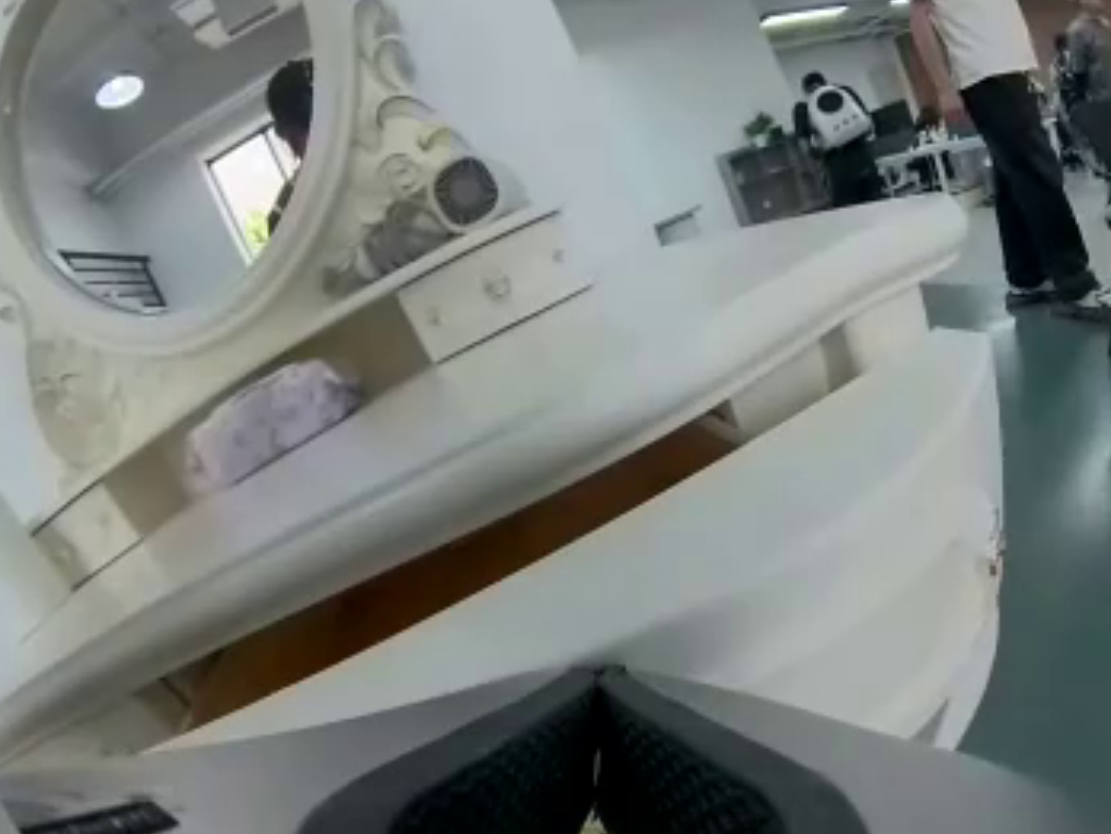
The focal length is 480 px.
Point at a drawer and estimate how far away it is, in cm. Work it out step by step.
Pixel: (521, 273)
Edge pixels: (412, 328), (565, 249)
Span in pixels = √((565 − 412)² + (328 − 249)²) = 172 px
Real span ≈ 15.8 cm
Depth = focal length × real span ÷ span in pixels = 480 × 15.8 ÷ 172 = 44.1 cm
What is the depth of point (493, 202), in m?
0.39
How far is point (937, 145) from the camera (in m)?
3.70
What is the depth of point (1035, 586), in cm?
64.1
